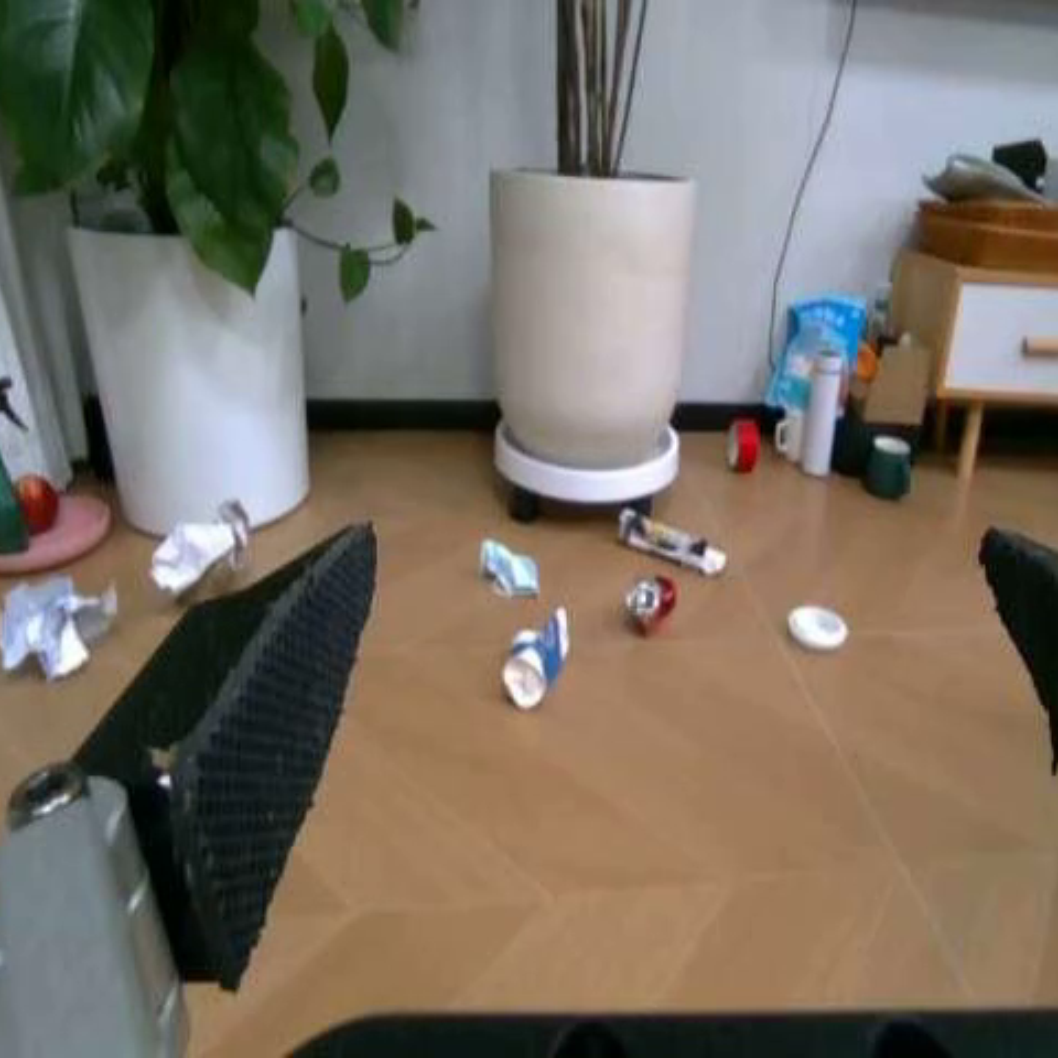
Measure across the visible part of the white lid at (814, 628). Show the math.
Actual size ≈ 9.3 cm
Opposite edges: (790, 628), (847, 628)
Apparent size = 847 - 790 = 57 px
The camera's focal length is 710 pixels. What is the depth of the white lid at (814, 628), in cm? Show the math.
Depth = focal length * actual size / apparent size = 710 * 9.3 / 57 = 115.8 cm
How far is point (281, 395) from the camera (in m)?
1.344
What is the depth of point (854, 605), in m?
1.246
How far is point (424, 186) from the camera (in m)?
1.669
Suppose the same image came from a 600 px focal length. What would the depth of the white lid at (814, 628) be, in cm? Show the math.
Depth = focal length * actual size / apparent size = 600 * 9.3 / 57 = 97.9 cm
